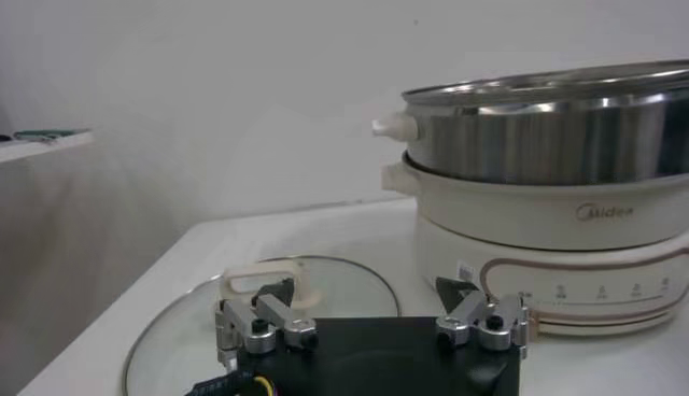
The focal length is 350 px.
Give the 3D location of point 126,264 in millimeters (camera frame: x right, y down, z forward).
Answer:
(-489, 138, 775)

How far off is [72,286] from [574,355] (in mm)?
957

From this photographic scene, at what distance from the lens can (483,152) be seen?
0.956ft

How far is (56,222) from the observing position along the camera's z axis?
2.436 ft

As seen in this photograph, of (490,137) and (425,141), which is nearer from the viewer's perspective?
(490,137)

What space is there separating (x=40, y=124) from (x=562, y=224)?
0.880 m

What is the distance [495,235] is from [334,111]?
0.441 meters

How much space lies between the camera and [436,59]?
63.9 cm

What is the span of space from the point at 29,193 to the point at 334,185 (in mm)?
630

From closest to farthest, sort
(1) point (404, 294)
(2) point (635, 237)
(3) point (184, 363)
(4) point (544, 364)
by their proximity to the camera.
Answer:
1. (2) point (635, 237)
2. (4) point (544, 364)
3. (3) point (184, 363)
4. (1) point (404, 294)

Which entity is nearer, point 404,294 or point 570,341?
point 570,341

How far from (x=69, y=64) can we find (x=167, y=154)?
0.228 metres

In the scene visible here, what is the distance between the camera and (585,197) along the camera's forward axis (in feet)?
0.867

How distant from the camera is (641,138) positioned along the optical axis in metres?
0.245

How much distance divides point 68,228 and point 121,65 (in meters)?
0.372

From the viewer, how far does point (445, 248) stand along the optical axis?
1.179 feet

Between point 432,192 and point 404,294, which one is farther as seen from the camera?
point 404,294

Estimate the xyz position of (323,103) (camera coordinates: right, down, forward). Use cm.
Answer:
(-4.6, -18.3, 66.6)

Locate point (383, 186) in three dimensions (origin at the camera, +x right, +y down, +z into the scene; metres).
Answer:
(0.042, -0.017, 0.421)

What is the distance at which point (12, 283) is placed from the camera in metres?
0.789

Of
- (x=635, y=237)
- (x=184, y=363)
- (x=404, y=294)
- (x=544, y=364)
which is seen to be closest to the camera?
(x=635, y=237)

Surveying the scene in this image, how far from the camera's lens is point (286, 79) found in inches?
25.64

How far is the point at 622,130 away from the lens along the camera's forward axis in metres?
0.244
